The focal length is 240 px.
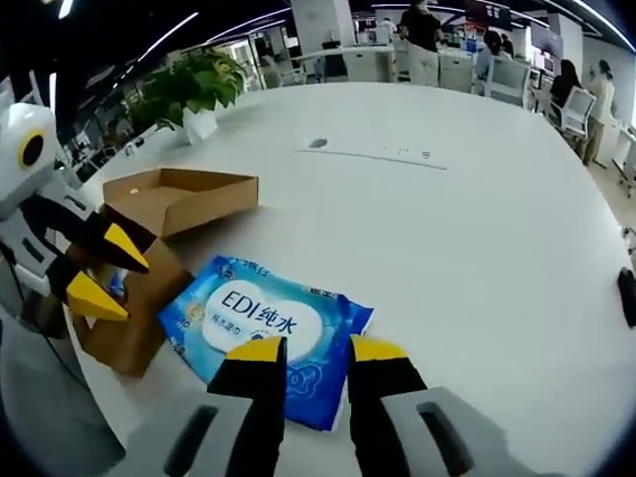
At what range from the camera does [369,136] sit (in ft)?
1.42

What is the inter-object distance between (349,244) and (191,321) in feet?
0.61

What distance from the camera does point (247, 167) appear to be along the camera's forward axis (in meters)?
0.44

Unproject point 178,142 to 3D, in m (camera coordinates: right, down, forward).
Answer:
(-0.520, -0.357, 0.714)

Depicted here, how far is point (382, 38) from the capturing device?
3.46 m

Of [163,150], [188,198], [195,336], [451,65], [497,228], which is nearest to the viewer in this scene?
[195,336]

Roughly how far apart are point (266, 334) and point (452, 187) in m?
0.31

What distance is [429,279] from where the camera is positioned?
0.22 m

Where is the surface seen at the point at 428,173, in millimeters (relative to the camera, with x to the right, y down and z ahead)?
(173, -100, 329)

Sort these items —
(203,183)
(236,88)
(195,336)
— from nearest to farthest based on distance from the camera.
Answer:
(195,336), (203,183), (236,88)

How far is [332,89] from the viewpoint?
2.472 feet

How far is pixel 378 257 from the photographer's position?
0.813 feet

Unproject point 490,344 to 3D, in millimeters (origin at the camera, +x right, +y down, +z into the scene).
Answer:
(159, 99, 158)

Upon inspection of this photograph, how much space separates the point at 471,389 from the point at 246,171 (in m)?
0.47

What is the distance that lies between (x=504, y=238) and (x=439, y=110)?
45.1 cm

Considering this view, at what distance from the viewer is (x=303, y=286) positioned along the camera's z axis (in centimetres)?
19.7

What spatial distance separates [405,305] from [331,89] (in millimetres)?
828

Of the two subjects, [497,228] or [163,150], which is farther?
[163,150]

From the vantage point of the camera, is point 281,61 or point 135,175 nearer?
point 135,175

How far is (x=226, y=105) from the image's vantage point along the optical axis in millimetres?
620

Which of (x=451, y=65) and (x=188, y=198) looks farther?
(x=451, y=65)

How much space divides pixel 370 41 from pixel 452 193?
546.0 cm

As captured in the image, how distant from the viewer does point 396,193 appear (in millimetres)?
310
